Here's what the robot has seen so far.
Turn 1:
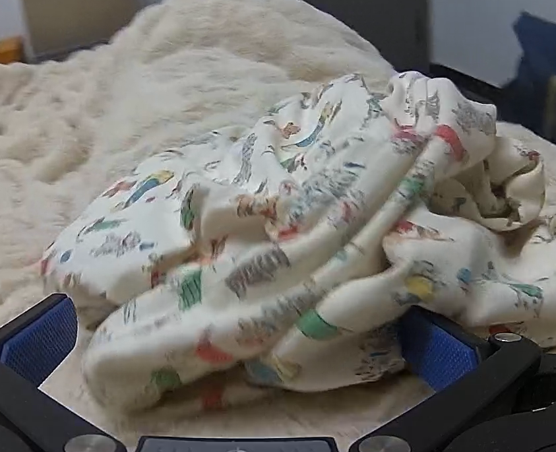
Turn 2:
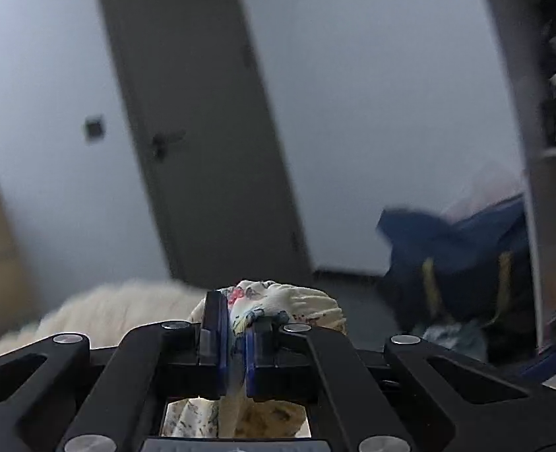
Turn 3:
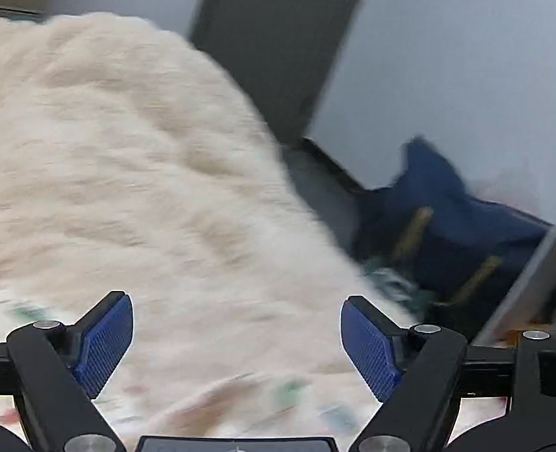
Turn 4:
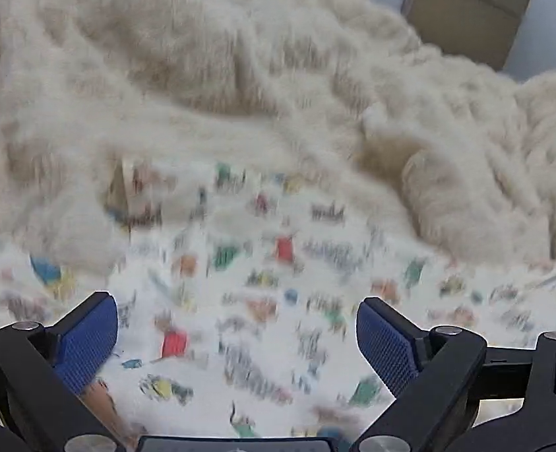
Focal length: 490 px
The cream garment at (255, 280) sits 9.3 in from the camera.
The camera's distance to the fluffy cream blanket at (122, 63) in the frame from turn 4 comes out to 16.5 in.
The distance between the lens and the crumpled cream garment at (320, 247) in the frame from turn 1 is 5.8 in.
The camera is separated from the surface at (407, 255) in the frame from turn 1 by 5.6 in.
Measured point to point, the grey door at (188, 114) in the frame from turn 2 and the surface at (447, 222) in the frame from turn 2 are 49.2 in apart.
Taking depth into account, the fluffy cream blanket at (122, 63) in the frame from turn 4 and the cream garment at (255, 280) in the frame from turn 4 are 11.2 in apart.
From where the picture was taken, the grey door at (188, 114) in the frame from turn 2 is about 83.5 in away.
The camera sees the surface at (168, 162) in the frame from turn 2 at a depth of 82.6 in.
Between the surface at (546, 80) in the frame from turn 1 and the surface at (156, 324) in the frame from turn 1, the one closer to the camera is the surface at (156, 324) in the frame from turn 1.
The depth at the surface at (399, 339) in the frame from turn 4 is 4.3 in.
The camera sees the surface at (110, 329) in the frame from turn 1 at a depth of 6.4 in.
